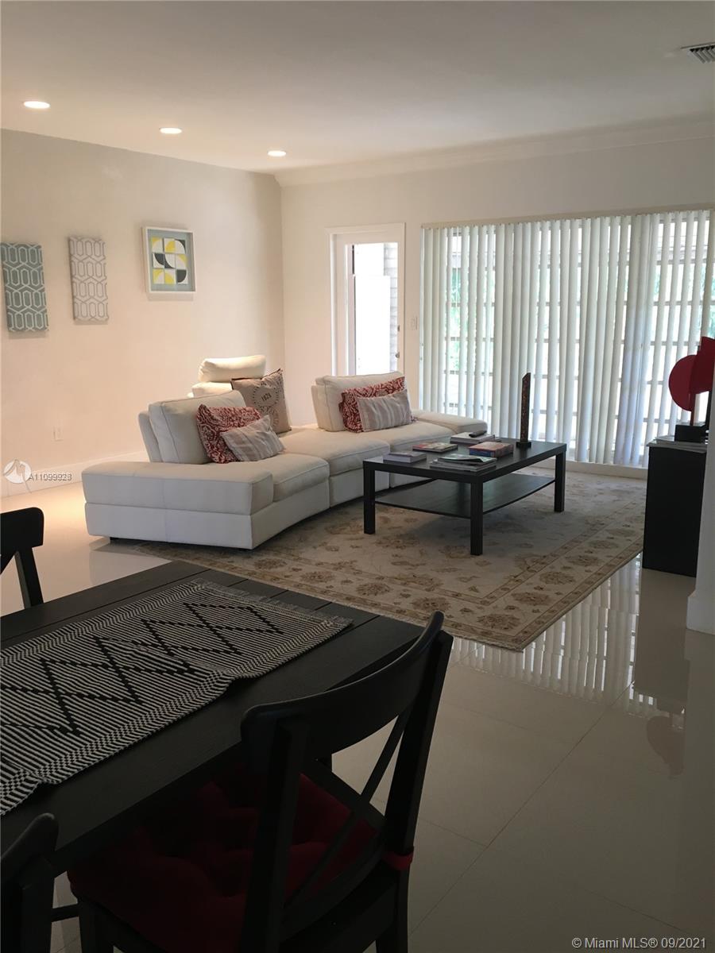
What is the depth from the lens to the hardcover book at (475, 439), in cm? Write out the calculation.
Edges: (450, 439), (494, 439)
Physical span parallel to the image plane ≈ 29.6 cm
Span in the image = 494 - 450 = 44 px
Focal length ≈ 800 px
Depth = focal length * physical span / span in the image = 800 * 29.6 / 44 = 538.2 cm
